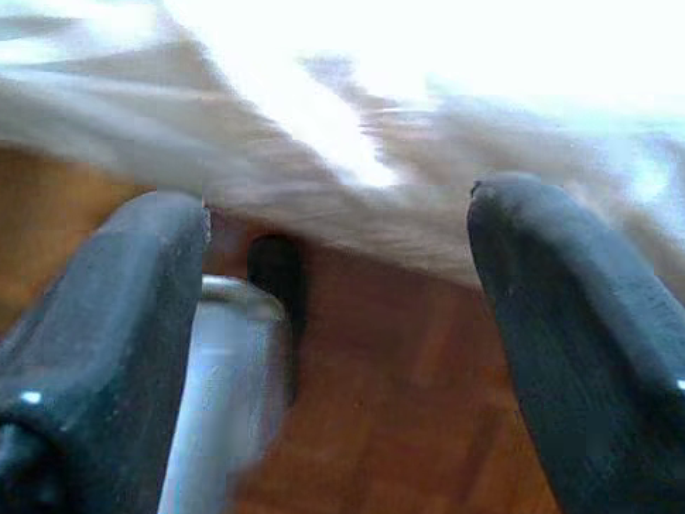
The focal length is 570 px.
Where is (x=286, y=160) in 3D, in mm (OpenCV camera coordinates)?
(-26, -44, 256)

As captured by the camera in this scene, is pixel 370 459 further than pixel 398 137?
Yes

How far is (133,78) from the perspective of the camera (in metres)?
0.239

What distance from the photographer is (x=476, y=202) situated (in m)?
0.099

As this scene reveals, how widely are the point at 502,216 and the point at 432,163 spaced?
164mm

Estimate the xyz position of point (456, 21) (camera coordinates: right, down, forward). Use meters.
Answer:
(0.046, -0.095, 0.226)

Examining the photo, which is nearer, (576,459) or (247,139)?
(576,459)

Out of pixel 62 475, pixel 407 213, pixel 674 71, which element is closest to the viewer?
pixel 62 475

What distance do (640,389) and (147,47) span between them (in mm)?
232

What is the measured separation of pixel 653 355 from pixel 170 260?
0.184ft

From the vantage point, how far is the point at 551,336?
71 mm

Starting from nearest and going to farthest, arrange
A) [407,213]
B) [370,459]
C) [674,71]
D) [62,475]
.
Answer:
1. [62,475]
2. [674,71]
3. [407,213]
4. [370,459]

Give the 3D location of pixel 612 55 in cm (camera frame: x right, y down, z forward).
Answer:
(10.5, -7.9, 21.9)

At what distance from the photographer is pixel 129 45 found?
0.233 meters

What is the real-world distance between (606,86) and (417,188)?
8.6 cm

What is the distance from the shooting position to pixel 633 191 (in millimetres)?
231

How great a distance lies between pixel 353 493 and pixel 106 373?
0.787m

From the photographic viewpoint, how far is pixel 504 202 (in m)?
0.086

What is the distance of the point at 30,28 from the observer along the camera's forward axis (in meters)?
0.231

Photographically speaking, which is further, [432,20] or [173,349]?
[432,20]

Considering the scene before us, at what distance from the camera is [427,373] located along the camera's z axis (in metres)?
0.768

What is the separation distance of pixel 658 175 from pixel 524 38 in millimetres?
77

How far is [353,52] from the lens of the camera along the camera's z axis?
23.0 centimetres
